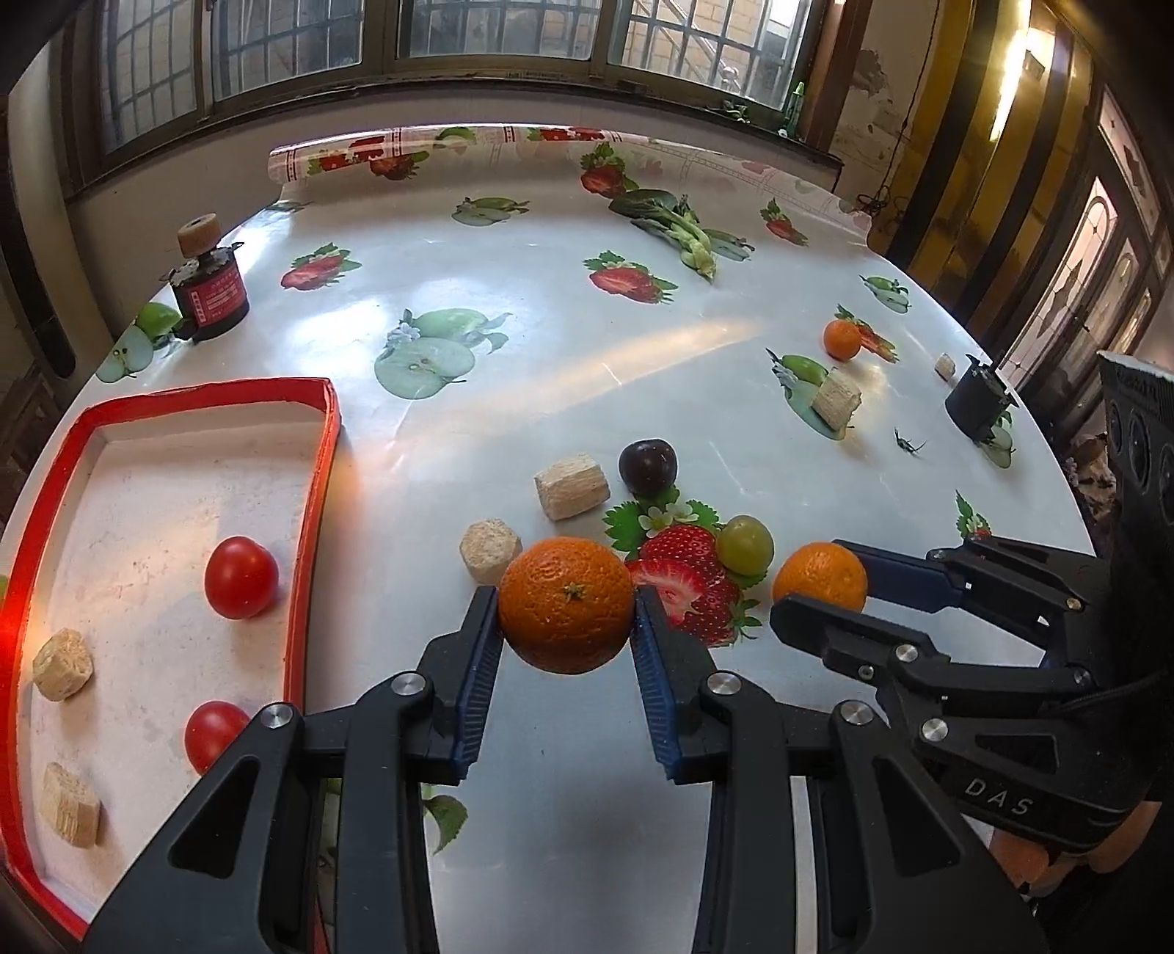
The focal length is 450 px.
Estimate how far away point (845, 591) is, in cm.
12.9
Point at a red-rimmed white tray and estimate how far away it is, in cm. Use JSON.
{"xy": [263, 445], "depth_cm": 20.3}
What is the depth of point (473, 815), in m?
0.124
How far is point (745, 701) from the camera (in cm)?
7.2
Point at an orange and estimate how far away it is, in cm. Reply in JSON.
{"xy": [569, 594], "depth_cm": 10.4}
